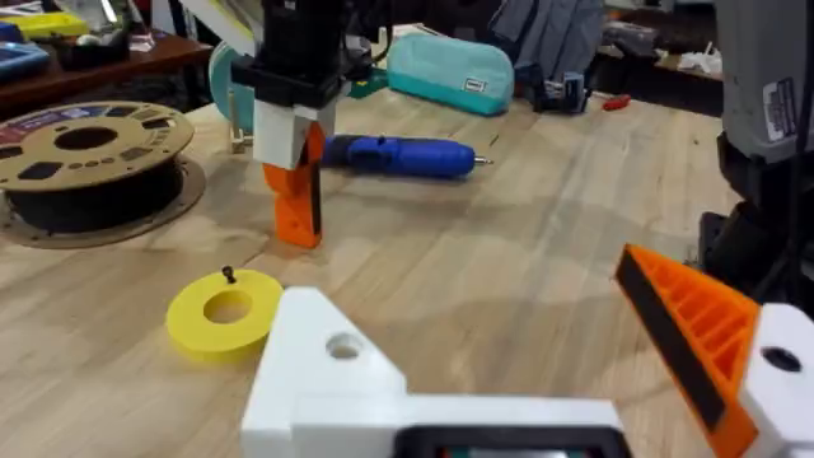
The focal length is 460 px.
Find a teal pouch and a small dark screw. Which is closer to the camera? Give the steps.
Teal pouch: pixel (455, 71), depth ≈ 75.8 cm
Small dark screw: pixel (227, 269), depth ≈ 37.7 cm
Comparison: 37.7 < 75.8
Closer to the camera: small dark screw
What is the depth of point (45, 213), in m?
0.430
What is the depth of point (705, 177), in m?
0.630
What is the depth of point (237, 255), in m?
0.437
